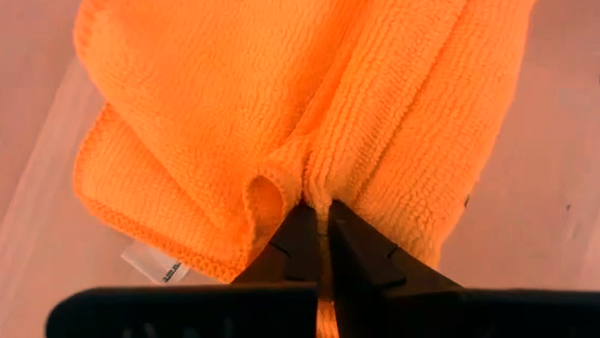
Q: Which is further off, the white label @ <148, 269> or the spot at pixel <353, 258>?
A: The white label @ <148, 269>.
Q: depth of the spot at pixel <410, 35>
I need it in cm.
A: 9.7 centimetres.
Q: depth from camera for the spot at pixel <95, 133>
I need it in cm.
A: 10.6 centimetres.
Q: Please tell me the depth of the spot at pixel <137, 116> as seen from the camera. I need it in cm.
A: 10.3 centimetres.
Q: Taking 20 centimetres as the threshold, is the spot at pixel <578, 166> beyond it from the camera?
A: No.
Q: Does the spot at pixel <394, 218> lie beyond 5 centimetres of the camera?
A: Yes.
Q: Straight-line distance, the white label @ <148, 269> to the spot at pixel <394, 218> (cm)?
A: 7.7 centimetres.
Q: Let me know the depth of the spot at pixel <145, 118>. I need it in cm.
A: 10.3 centimetres.
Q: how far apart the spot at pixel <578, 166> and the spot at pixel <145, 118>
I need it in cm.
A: 13.3 centimetres.
